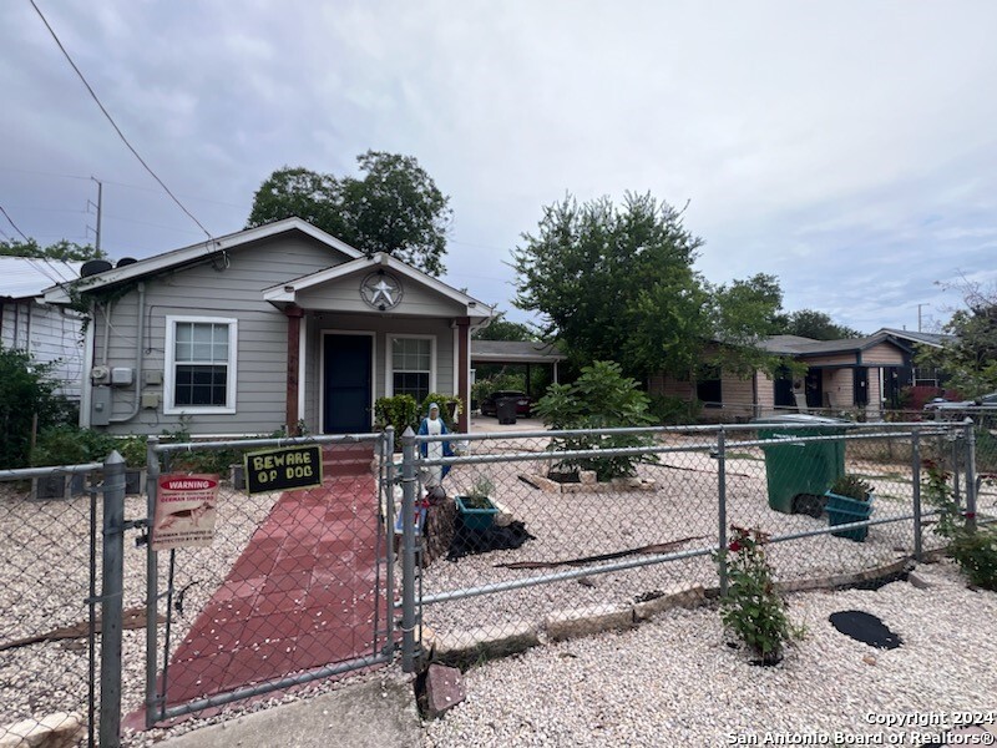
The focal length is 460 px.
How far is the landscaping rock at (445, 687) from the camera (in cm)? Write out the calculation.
Edges: (438, 664), (438, 717)
Actual span ≈ 25.3 cm
Span in pixels = 717 - 664 = 53 px
Distance from the camera = focal length × actual span / span in pixels = 460 × 25.3 / 53 = 219.6 cm
